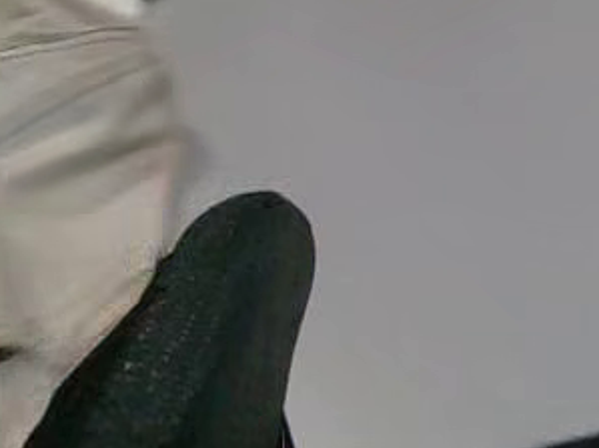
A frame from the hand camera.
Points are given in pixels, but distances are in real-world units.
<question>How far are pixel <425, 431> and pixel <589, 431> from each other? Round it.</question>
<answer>About 5 cm.</answer>
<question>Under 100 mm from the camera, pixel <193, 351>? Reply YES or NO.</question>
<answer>YES</answer>
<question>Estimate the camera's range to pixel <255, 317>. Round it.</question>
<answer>Maybe 8 cm.</answer>
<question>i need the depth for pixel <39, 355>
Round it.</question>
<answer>I'd estimate 25 cm.</answer>
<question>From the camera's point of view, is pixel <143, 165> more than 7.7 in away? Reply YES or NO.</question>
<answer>YES</answer>
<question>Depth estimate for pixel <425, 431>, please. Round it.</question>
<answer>I'd say 24 cm.</answer>
